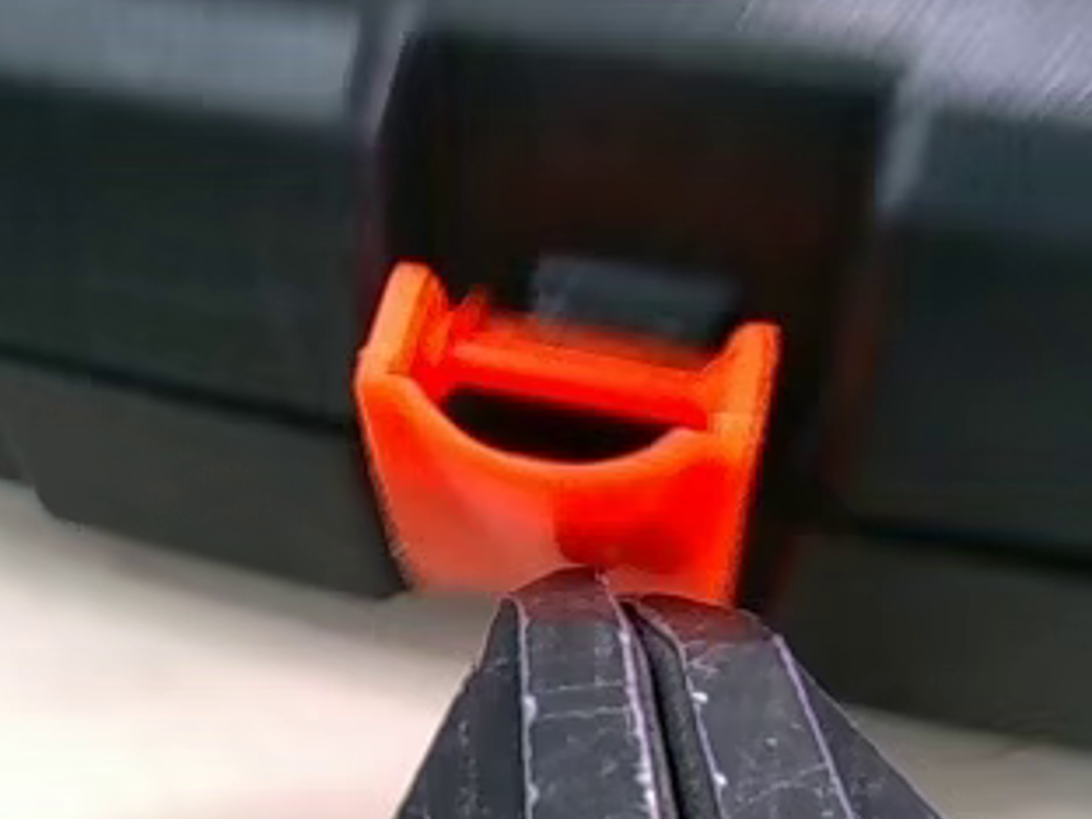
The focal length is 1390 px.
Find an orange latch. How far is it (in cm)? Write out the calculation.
Pixel: (488, 519)
Endpoints: (363, 416), (753, 482)
Size in pixels = √((753 - 363)² + (482 - 416)²) = 396 px
Real size ≈ 2.9 cm
Distance from the camera = focal length · real size / size in pixels = 1390 · 2.9 / 396 = 10.2 cm
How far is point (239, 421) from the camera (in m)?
0.121
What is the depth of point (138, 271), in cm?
11.4
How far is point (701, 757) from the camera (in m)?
0.071
